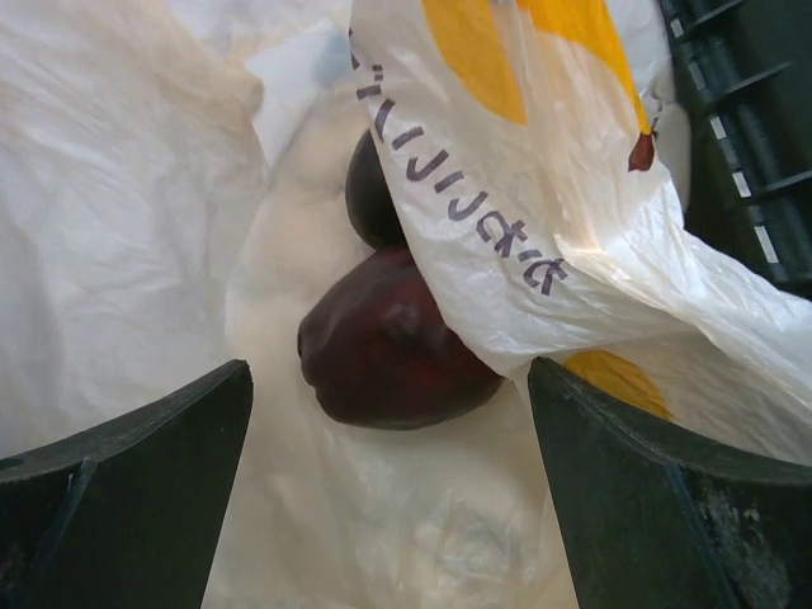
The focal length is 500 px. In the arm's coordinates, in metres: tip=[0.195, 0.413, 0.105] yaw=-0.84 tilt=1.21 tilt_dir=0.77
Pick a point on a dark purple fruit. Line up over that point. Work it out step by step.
Dark purple fruit: pixel (385, 364)
Where the gripper would land: (404, 397)
Gap right in the picture ≈ -0.008 m
Gap up in the picture ≈ 0.011 m
Picture right, in the arm's axes = (cos(yaw), sin(yaw)) = (cos(-0.84), sin(-0.84)) = (0.667, -0.745)
Picture up, in the arm's axes = (-sin(yaw), cos(yaw)) = (0.745, 0.667)
Move = gap right × picture right + gap up × picture up = -0.008 × (0.667, -0.745) + 0.011 × (0.745, 0.667) = (0.003, 0.013) m
Goal = tip + move = (0.195, 0.413) + (0.003, 0.013) = (0.198, 0.426) m
Length of the move = √(0.003² + 0.013²) = 0.013 m
Lined up before moving (within 0.02 m)? 0.013 < 0.02, so yes
